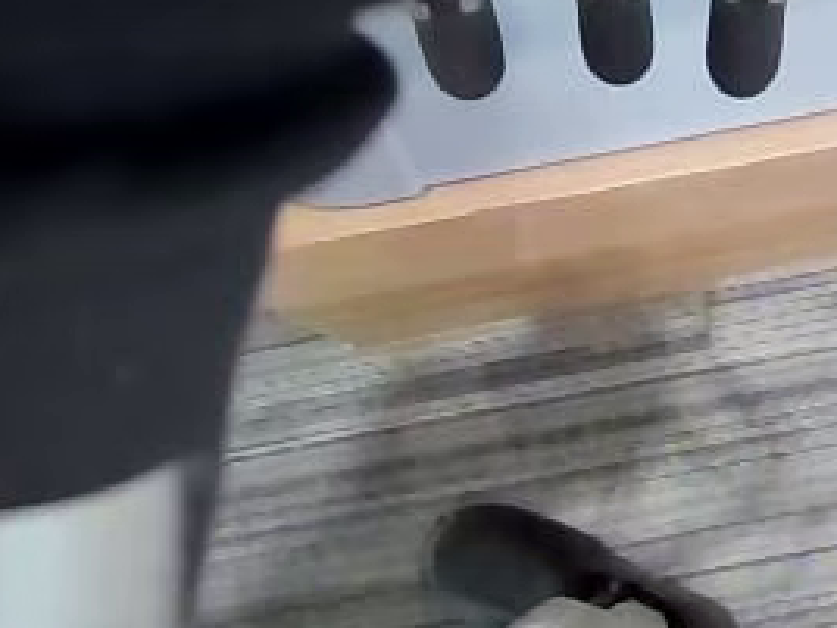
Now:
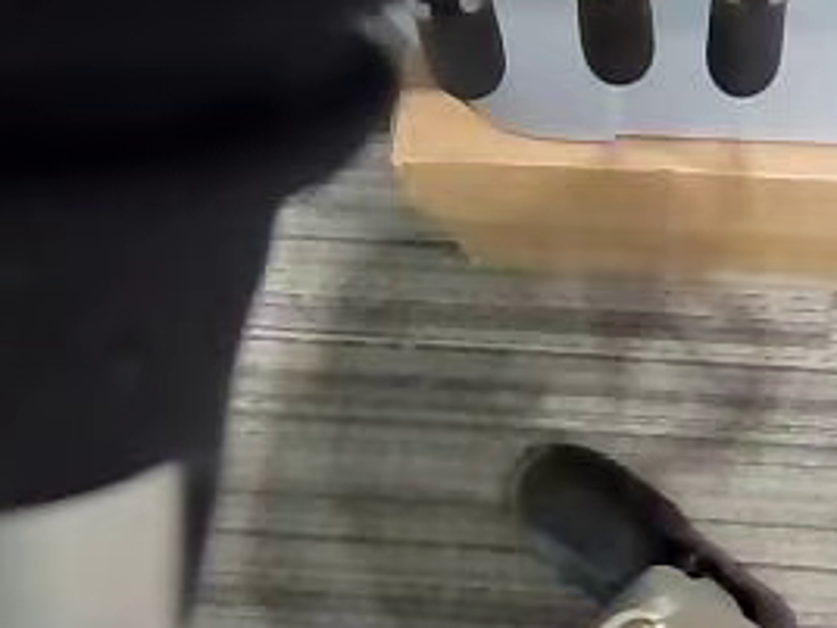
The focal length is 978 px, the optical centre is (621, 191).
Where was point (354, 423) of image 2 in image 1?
[257, 538]
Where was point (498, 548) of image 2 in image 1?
[425, 626]
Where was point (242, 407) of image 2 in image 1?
hidden
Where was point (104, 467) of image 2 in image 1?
on the gripper
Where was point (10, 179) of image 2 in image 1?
on the gripper
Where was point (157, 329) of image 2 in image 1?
on the gripper
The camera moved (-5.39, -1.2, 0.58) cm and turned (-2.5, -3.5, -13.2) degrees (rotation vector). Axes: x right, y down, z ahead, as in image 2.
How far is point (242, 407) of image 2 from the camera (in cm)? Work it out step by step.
In image 1: hidden, so can't triangulate
Estimated depth ≈ 60.9 cm
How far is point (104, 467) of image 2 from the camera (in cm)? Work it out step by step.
In image 1: it moves with the camera, so can't triangulate
Estimated depth ≈ 7.1 cm
